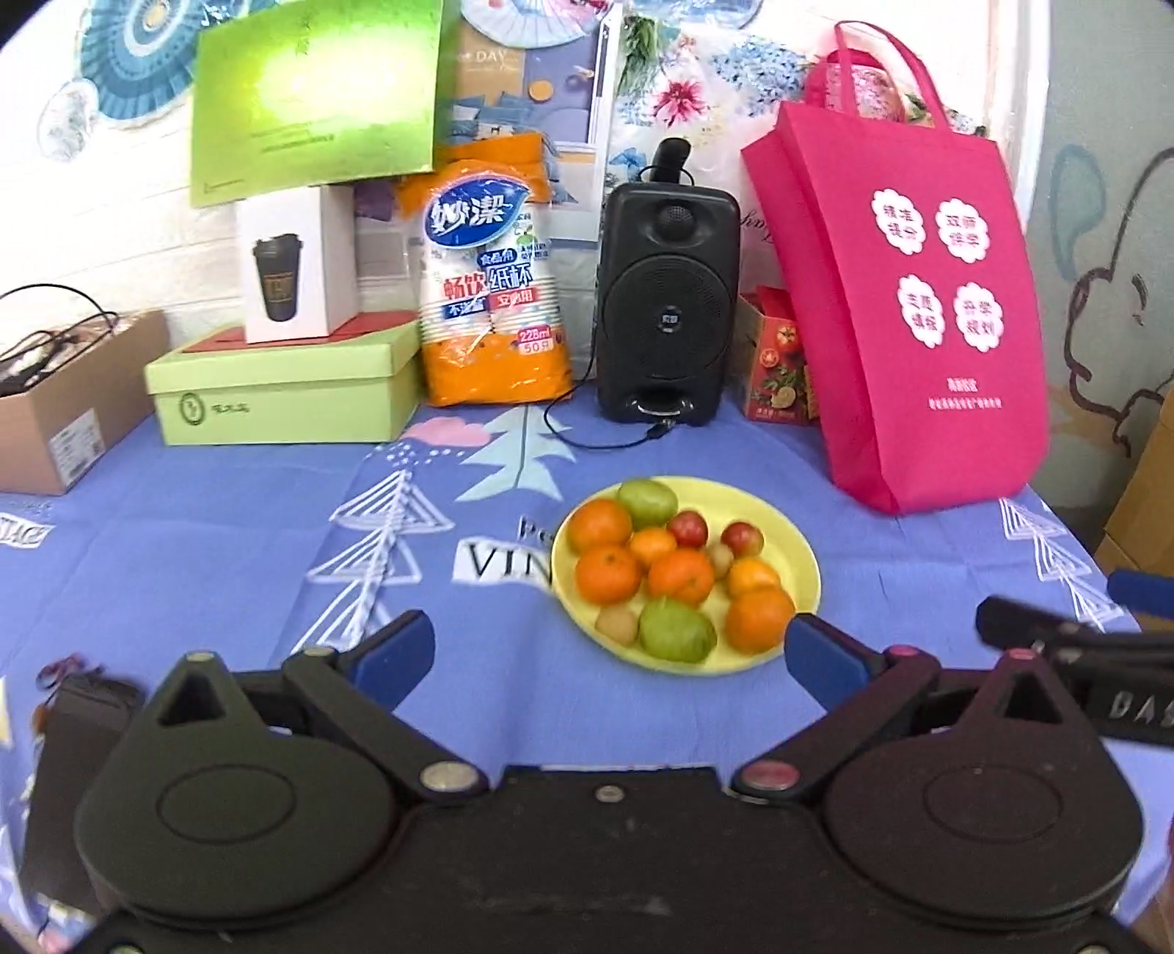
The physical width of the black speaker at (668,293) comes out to 12.3 cm.
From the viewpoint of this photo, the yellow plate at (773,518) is 39.9 cm away.
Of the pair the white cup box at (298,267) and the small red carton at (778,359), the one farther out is the small red carton.
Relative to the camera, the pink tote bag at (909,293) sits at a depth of 43.4 cm.
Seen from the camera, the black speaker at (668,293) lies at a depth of 46.0 cm.
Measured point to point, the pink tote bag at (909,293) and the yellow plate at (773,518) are 26.2 cm apart.
